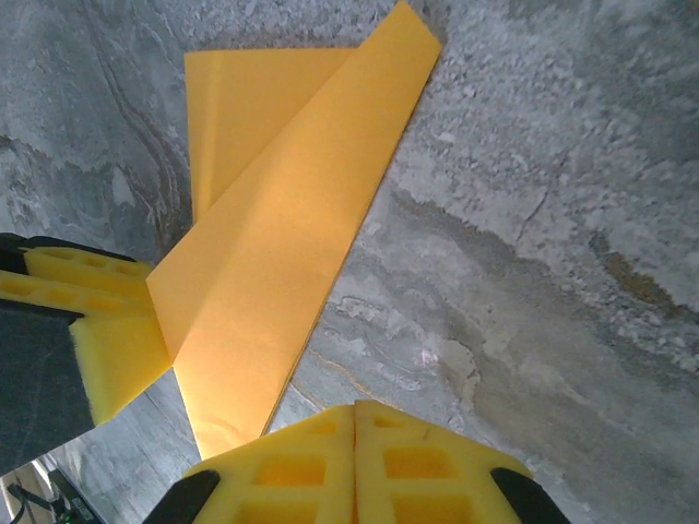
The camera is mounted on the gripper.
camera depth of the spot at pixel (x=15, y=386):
11.8cm.
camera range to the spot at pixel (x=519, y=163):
7.7cm.
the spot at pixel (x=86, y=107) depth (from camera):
19.4cm.
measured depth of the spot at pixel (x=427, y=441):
7.2cm.
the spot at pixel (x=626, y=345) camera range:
7.3cm.
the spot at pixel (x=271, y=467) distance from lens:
7.1cm.
